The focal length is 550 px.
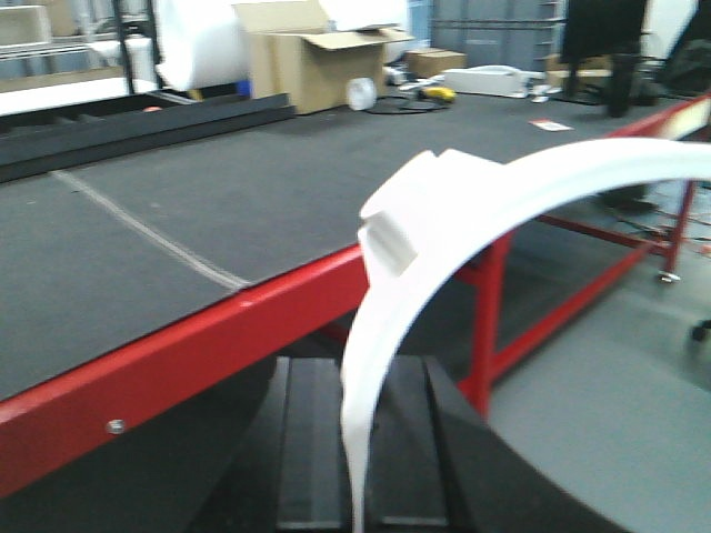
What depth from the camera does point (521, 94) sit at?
83.30 inches

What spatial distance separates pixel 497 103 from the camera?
78.86 inches

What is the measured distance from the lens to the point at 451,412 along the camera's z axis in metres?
0.093

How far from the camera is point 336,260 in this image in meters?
0.904

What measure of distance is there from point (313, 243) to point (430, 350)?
1.112 metres

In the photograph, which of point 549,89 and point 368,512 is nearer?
point 368,512

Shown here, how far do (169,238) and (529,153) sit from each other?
2.926 feet

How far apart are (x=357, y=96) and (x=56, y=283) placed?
4.355 ft

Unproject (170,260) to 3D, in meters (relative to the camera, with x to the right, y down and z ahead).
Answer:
(-0.306, 0.020, 0.912)

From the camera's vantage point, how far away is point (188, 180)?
1294 millimetres

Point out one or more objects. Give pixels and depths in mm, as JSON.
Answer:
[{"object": "white pipe", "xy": [533, 183], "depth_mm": 98}, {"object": "thicker collar", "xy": [393, 227], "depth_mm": 121}]

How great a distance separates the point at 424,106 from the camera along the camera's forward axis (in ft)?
6.484

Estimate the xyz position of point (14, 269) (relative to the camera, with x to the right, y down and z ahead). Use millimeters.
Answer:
(-558, 34, 908)

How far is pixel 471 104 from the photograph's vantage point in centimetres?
199.5

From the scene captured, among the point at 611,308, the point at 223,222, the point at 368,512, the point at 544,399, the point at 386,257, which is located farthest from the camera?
the point at 611,308

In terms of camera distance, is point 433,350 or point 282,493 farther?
point 433,350

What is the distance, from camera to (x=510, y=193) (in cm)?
9.9

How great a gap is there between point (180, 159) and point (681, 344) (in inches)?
68.99
